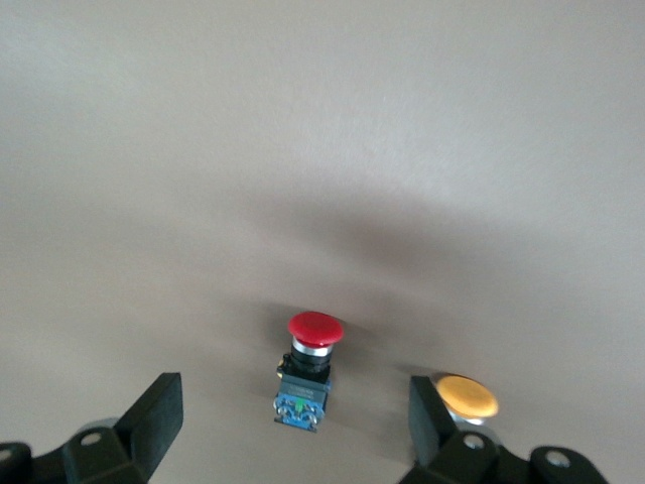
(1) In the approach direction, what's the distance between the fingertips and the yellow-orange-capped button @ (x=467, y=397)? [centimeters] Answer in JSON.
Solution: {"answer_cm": 8.6}
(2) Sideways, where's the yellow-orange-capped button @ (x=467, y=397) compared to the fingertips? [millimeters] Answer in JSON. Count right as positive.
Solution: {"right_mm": 105}
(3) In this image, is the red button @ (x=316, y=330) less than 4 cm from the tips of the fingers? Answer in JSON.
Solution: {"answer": false}
